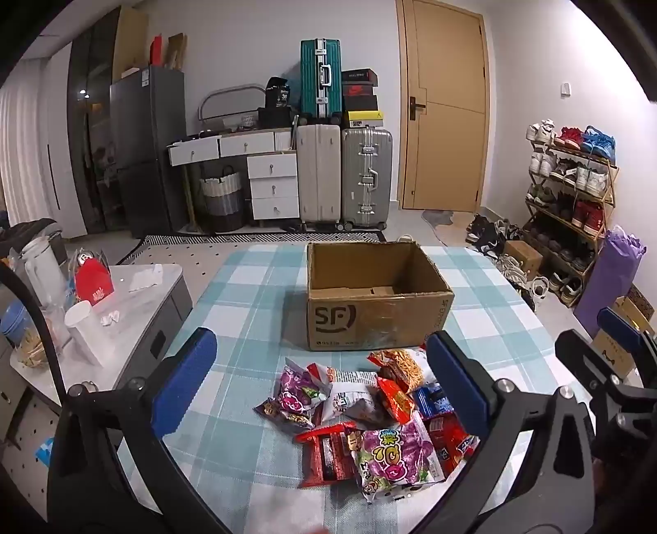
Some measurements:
Input: distance from camera to the blue-and-white checked table at (246, 296)? Give it in metres. Round it. Leave out the unit.
Output: 0.6
Input: Let me know the depth of the open brown cardboard box at (372, 304). Give it in metres. Round it. Leave out the unit.
Output: 0.4
Input: Does the white side table at (136, 312) lie farther from the camera than the point at (460, 196)?
Output: no
Input: Give me the direct distance from the white side table at (136, 312) to the blue-and-white checked table at (246, 296). Give it in metres. Round it. Leave out the unit.
Output: 0.4
